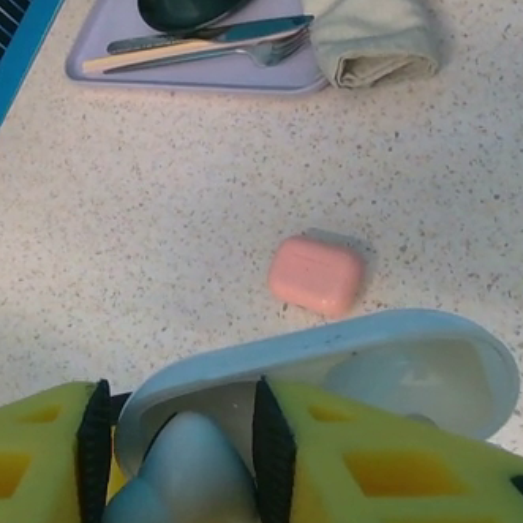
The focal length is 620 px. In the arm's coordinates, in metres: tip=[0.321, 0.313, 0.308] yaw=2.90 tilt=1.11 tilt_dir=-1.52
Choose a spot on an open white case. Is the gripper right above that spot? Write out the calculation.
Open white case: at (361, 367)
Spot straight below the gripper: (198, 419)
Offset right in the picture ≈ 0.021 m
Offset up in the picture ≈ 0.011 m
Picture right, in the arm's axes = (cos(yaw), sin(yaw)) = (cos(2.90), sin(2.90)) = (-0.971, 0.239)
Picture up, in the arm's axes = (-sin(yaw), cos(yaw)) = (-0.239, -0.971)
Move = offset right × picture right + offset up × picture up = 0.021 × (-0.971, 0.239) + 0.011 × (-0.239, -0.971) = (-0.023, -0.006) m
Goal = tip + move = (0.321, 0.313) + (-0.023, -0.006) = (0.298, 0.307) m
Distance to move = √((-0.023)² + (-0.006)²) = 0.024 m
Lined up (within 0.02 m)? 0.024 ≥ 0.02, so no
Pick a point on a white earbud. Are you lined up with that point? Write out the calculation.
White earbud: at (168, 501)
Spot straight below the gripper: (198, 419)
Offset right in the picture ≈ -0.004 m
Offset up in the picture ≈ -0.011 m
Picture right, in the arm's axes = (cos(yaw), sin(yaw)) = (cos(2.90), sin(2.90)) = (-0.971, 0.239)
Picture up, in the arm's axes = (-sin(yaw), cos(yaw)) = (-0.239, -0.971)
Move = offset right × picture right + offset up × picture up = -0.004 × (-0.971, 0.239) + (-0.011) × (-0.239, -0.971) = (0.007, 0.010) m
Goal = tip + move = (0.321, 0.313) + (0.007, 0.010) = (0.328, 0.323) m
Distance to move = √(0.007² + 0.010²) = 0.012 m
Lined up (within 0.02 m)? 0.012 < 0.02, so yes
